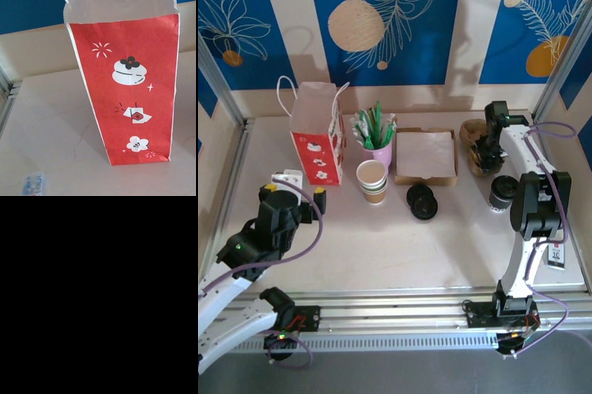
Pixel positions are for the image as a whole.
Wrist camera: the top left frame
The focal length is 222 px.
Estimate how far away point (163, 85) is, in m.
0.27
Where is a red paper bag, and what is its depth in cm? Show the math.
Position in the image: (128, 81)
Edges: (83, 78), (176, 78)
Size in pixels = 176 - 83 = 93 px
Actual size ≈ 11.0 cm
Distance = focal length * actual size / size in pixels = 222 * 11.0 / 93 = 26.3 cm
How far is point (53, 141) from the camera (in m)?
0.47
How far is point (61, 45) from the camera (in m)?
0.59
